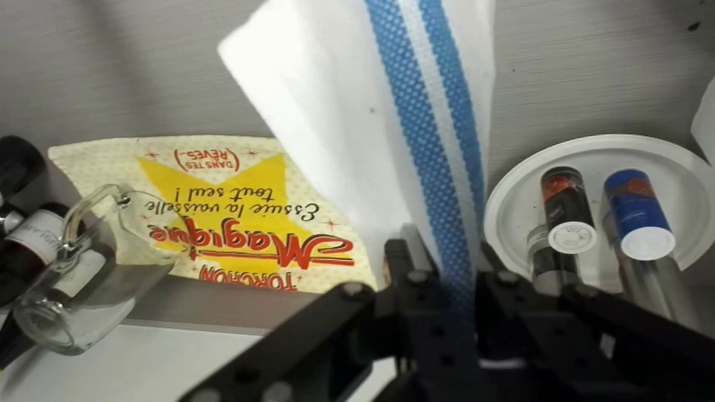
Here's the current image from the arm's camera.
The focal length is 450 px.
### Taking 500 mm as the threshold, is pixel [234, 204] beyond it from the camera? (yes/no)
yes

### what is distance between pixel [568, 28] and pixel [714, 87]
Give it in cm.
~13.0 cm

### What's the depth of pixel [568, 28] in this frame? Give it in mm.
~398 mm

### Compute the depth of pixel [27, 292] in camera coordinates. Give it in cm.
~59.4 cm

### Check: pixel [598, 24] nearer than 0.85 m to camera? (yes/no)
yes

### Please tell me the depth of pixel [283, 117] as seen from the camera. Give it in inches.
~6.6 in

